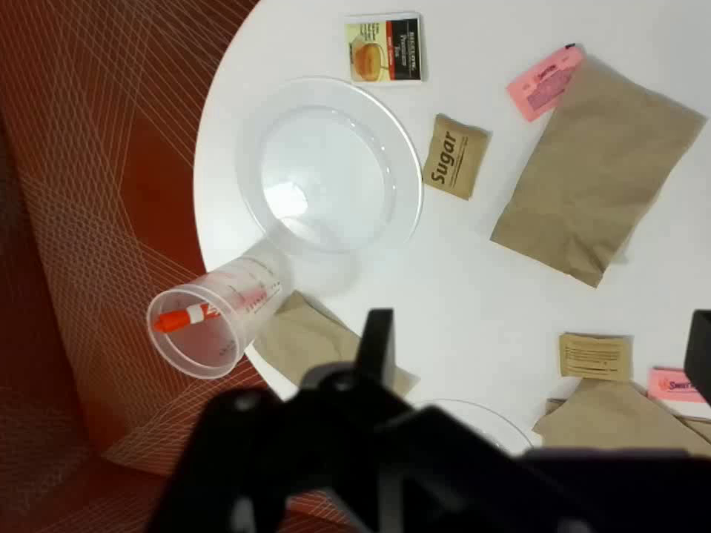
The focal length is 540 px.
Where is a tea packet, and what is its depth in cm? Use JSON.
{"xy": [383, 48], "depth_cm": 44.8}
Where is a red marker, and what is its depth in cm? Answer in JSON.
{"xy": [181, 317], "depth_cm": 50.3}
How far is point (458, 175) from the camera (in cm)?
48.0
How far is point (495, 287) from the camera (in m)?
0.520
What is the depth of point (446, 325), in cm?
55.0
